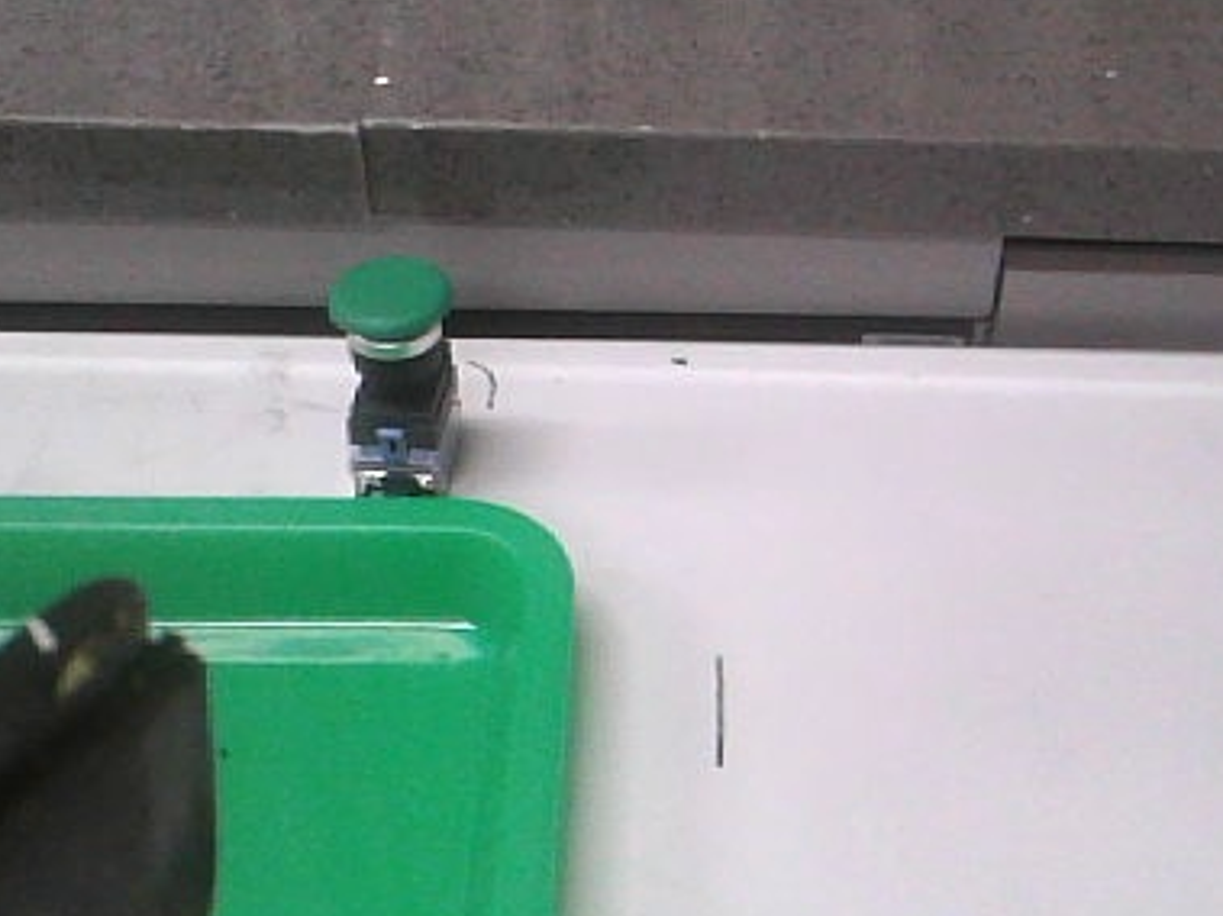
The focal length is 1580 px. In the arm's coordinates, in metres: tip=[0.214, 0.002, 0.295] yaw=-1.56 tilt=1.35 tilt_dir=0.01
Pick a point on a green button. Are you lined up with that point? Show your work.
Green button: at (392, 298)
Going straight down, the gripper lands: below the picture
Offset right in the picture: about -0.098 m
Offset up in the picture: about 0.318 m
Picture right, in the arm's axes = (cos(yaw), sin(yaw)) = (cos(-1.56), sin(-1.56)) = (0.011, -1.000)
Picture up, in the arm's axes = (-sin(yaw), cos(yaw)) = (1.000, 0.011)
Move = offset right * picture right + offset up * picture up = -0.098 * (0.011, -1.000) + 0.318 * (1.000, 0.011) = (0.317, 0.101) m
Target = tip + move = (0.214, 0.002) + (0.317, 0.101) = (0.531, 0.103) m
Length of the move = sqrt(0.317^2 + 0.101^2) = 0.333 m
Lined up (within 0.02 m)? 0.333 >= 0.02, so no
